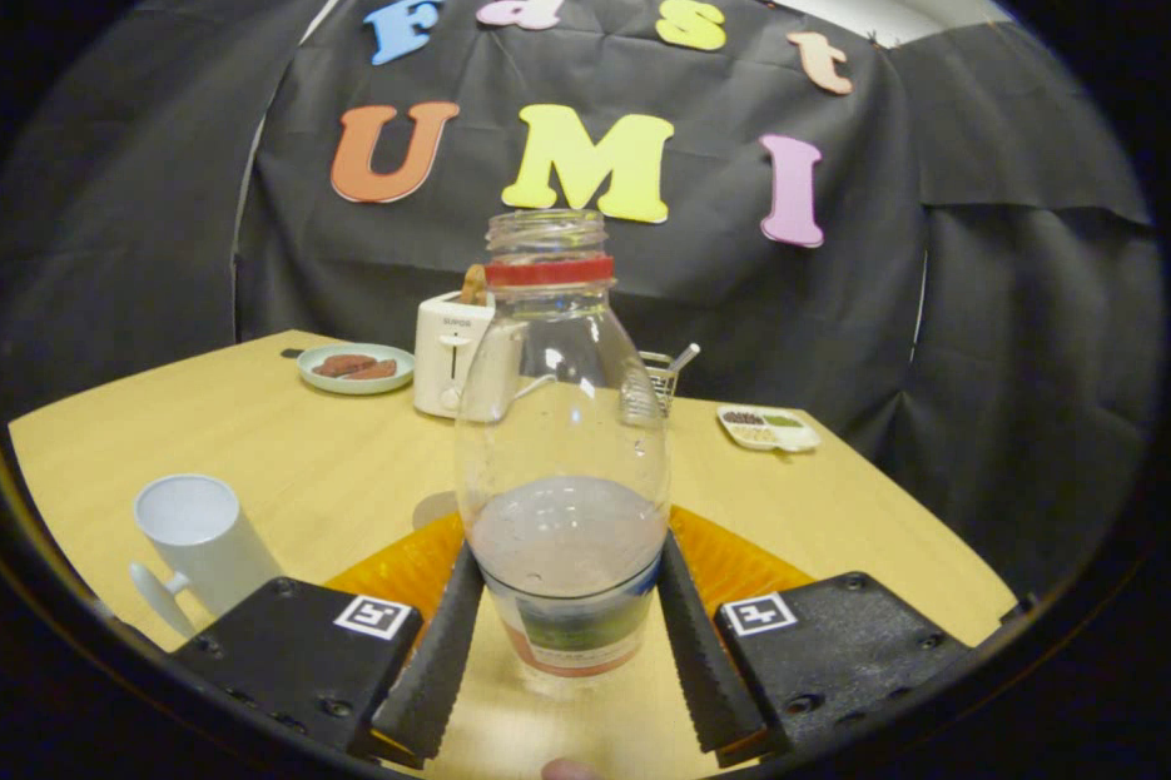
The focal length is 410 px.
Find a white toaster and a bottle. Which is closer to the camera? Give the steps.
White toaster: pixel (451, 322), depth ≈ 48.5 cm
Bottle: pixel (562, 478), depth ≈ 9.3 cm
Compare the depths: 9.3 < 48.5
Closer: bottle
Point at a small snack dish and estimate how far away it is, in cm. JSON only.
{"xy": [763, 428], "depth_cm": 57.2}
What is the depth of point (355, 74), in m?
0.775
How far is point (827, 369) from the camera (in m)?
0.797
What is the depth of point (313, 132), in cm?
79.0
